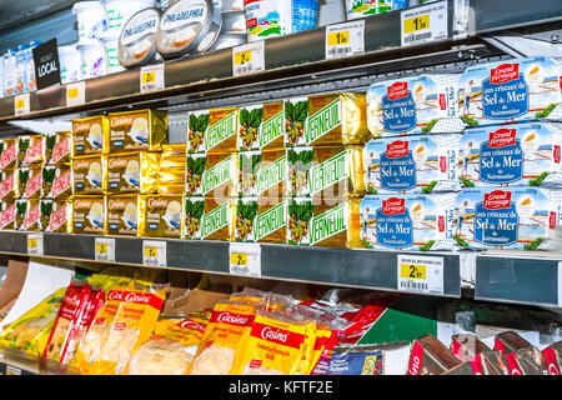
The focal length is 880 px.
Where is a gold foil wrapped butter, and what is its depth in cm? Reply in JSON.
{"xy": [326, 120], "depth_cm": 120.7}
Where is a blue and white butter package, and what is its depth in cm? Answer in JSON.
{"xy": [411, 164], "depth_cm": 113.2}
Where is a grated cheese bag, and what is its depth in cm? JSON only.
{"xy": [130, 328], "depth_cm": 152.4}
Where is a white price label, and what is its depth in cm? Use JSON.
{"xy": [420, 274], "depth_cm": 107.2}
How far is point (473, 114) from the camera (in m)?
1.095
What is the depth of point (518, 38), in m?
1.094
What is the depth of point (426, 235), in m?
1.113
